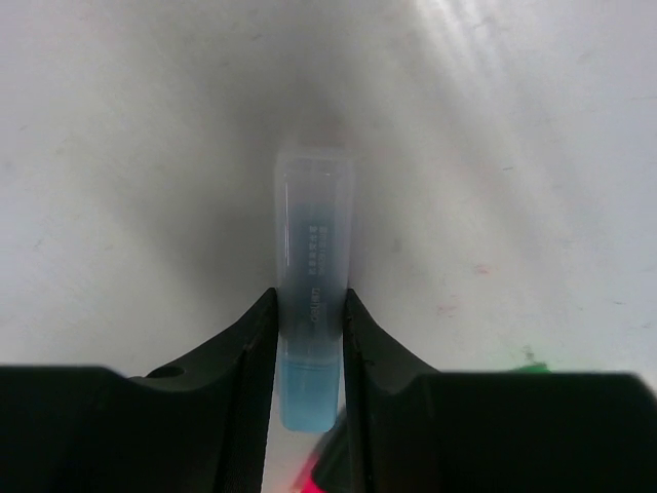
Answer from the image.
Set the gripper width for the light-blue marker: how wide is it? [cm]

2.3 centimeters.

